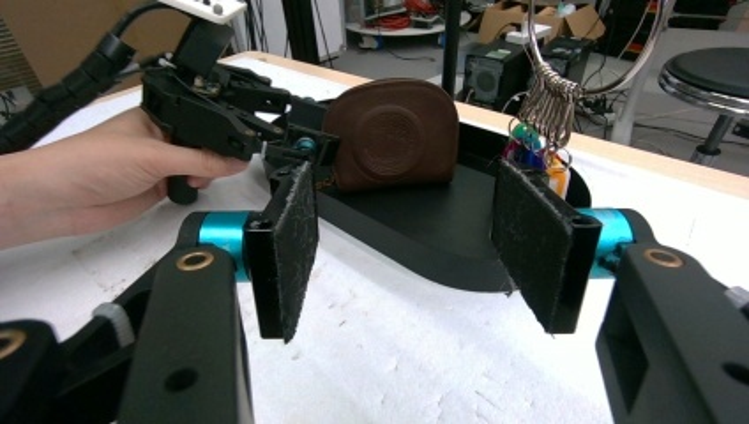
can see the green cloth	no
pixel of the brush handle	no brush handle in view
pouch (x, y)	(394, 145)
